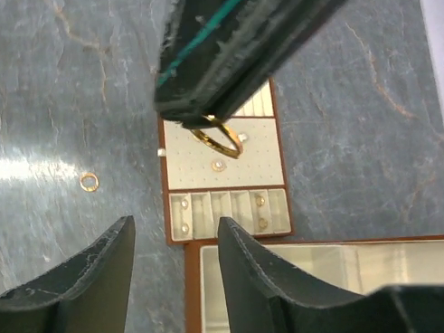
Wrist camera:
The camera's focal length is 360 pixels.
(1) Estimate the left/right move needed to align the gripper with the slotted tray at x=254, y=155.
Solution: Right: 4 inches
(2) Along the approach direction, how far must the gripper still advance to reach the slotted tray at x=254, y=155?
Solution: 9 inches
